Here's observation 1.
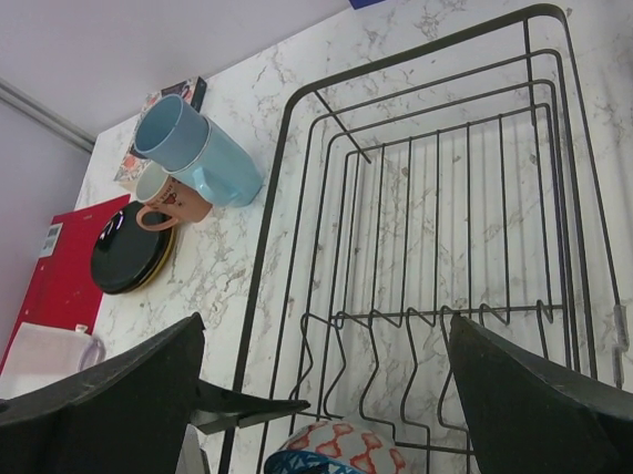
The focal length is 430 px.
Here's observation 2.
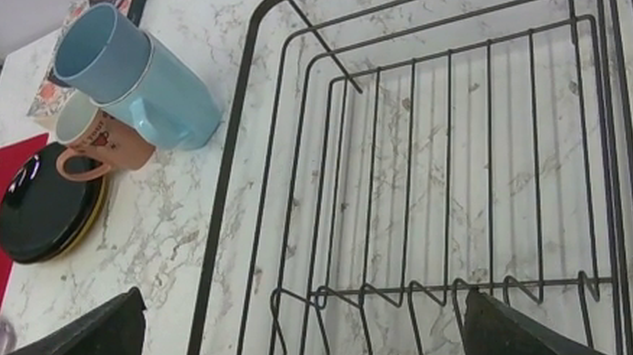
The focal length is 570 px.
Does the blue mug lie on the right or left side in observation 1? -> Left.
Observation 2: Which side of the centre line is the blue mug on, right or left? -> Left.
